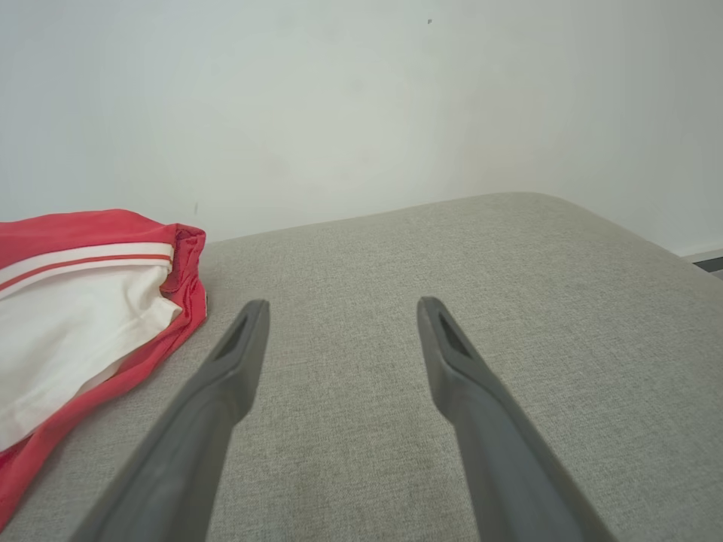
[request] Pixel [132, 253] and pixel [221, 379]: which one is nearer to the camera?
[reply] pixel [221, 379]
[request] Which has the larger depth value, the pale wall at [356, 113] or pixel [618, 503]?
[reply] the pale wall at [356, 113]
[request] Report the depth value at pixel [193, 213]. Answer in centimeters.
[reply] 56.7 cm
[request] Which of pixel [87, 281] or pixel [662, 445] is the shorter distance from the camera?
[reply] pixel [662, 445]
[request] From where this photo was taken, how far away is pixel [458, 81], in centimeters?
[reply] 54.7 cm
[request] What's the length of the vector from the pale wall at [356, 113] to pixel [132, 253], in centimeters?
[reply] 39.3 cm
